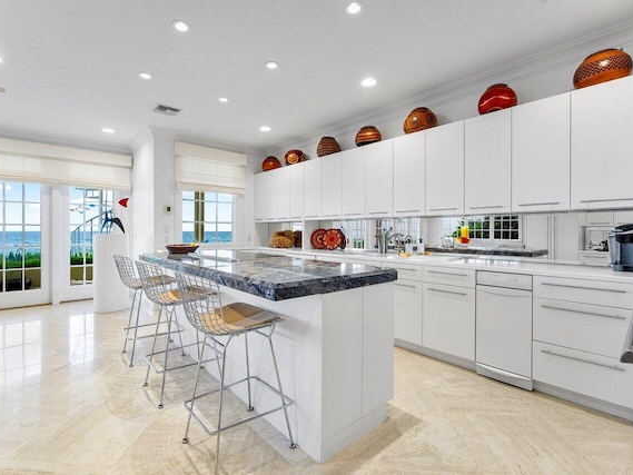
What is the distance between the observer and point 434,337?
118 inches

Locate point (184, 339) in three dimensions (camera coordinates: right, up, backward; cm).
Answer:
(-126, -98, -316)

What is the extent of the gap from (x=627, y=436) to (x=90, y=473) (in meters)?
2.85

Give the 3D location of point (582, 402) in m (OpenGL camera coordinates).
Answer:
(1.75, -1.08, -2.26)

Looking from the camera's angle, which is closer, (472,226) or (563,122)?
(563,122)

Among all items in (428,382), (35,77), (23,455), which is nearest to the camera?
(23,455)

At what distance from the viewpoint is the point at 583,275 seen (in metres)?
2.20

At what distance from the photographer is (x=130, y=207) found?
5.51 metres

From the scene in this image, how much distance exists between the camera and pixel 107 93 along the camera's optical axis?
3.46 meters

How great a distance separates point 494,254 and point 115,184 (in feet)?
17.8

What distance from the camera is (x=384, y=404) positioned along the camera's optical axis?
2027 mm

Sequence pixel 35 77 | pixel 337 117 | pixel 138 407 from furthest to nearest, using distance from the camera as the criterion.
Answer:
pixel 337 117 > pixel 35 77 > pixel 138 407

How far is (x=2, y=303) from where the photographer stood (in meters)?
4.68

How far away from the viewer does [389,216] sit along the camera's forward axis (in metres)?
3.76

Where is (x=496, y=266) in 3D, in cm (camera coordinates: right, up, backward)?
(140, -22, -265)

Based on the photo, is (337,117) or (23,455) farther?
(337,117)

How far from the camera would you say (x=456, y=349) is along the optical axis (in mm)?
2840

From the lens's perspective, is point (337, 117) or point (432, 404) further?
point (337, 117)

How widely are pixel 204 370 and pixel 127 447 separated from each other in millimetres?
974

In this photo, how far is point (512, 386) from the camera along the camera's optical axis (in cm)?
253

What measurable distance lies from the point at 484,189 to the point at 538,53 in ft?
3.74

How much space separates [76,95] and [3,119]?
5.10 ft

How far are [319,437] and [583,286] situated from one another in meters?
1.89
